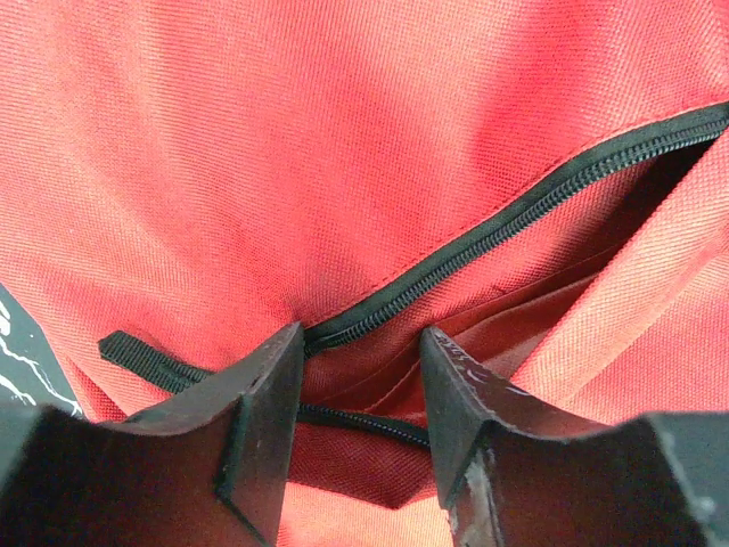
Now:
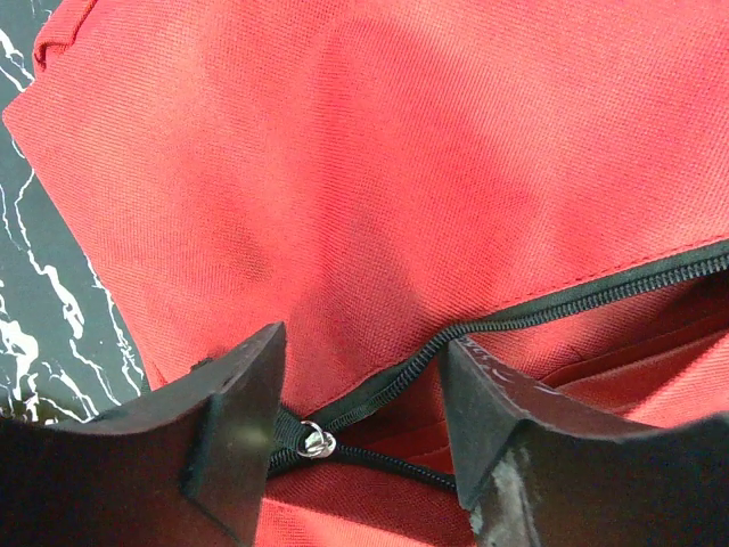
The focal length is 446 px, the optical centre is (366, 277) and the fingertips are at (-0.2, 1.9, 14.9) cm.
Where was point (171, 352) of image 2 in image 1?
[74, 331]
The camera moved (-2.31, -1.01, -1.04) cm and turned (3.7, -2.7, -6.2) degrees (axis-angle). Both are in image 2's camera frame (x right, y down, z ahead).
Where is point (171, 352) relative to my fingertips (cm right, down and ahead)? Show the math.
Same point in image 1: (74, 331)
Lens distortion: small
With the camera's turn undone = (74, 331) rotated by (-3.7, 2.7, 6.2) degrees = (96, 328)
Shift in x = 96 - 171 = -75 px
Pixels from centre = 96 - 366 = -270 px
Depth = (focal length * move right - pixels from centre * move ahead) / shift = (446 * (-2.31) - (-270) * (-1.04)) / (-75) = (-1030.26 - 280.8) / (-75) = -1311.06 / (-75) = 17.5 cm
Right of the camera = (x - centre x) * depth / focal length = (171 - 366) * 17.5 / 446 = -7.7 cm
Down from the camera = (y - centre y) * depth / focal length = (352 - 277) * 17.5 / 446 = 2.9 cm
Offset = (right, down, depth) - fingertips = (-7.7, 2.9, 17.5) - (-0.2, 1.9, 14.9) = (-7.5, 1.0, 2.6) cm
Would closing now pinch that exact spot? no
